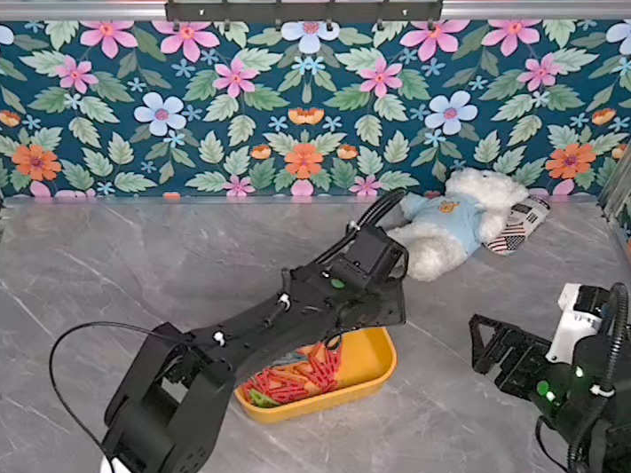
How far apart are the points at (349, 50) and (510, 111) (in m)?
0.31
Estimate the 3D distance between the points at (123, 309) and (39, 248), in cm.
21.4
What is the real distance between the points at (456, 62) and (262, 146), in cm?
35.9
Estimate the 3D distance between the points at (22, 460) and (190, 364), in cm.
44.7
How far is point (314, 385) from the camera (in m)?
0.97
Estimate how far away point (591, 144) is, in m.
1.17
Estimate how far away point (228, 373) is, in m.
0.59
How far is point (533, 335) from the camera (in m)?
0.71
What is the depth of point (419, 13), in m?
0.94
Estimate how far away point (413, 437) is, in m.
0.93
